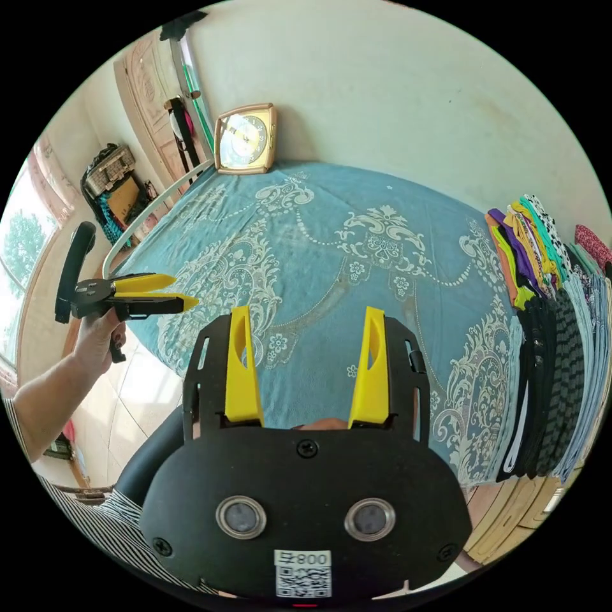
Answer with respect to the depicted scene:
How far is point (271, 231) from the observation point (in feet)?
2.016

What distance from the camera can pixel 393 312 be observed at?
1.450ft

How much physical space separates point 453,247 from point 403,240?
221 mm

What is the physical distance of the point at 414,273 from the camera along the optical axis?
489mm

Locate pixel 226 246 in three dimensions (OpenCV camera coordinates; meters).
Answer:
(-0.301, -0.247, 0.607)

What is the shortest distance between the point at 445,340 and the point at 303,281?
1.416ft

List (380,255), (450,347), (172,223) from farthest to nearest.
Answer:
1. (172,223)
2. (380,255)
3. (450,347)

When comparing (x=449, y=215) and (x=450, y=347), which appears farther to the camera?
(x=449, y=215)

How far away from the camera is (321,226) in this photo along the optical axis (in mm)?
600

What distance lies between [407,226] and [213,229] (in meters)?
0.784

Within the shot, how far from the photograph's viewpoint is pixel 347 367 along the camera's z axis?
1.304 feet

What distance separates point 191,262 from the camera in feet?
1.953

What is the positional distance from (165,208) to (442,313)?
10.557 ft

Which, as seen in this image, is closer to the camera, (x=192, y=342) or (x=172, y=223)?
(x=192, y=342)

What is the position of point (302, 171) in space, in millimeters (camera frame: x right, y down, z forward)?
(-24, -755, 793)

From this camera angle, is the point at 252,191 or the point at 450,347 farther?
the point at 252,191

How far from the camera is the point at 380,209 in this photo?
0.619 m

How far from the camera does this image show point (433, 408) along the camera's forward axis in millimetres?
323

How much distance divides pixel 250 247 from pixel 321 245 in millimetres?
250

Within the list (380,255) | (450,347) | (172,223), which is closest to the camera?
(450,347)

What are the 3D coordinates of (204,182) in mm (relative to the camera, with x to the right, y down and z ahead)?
(-686, -871, 894)

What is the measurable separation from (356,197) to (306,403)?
0.780 m

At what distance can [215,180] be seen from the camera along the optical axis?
889 mm
